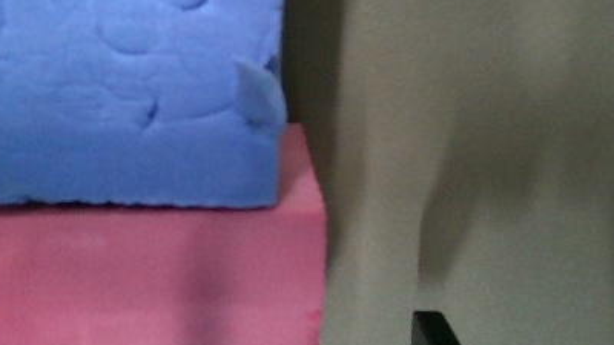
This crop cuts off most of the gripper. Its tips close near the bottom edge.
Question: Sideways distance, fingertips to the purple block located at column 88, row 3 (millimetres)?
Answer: Left: 17 mm

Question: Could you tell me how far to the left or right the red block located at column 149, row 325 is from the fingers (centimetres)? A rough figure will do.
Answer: Left: 1 cm

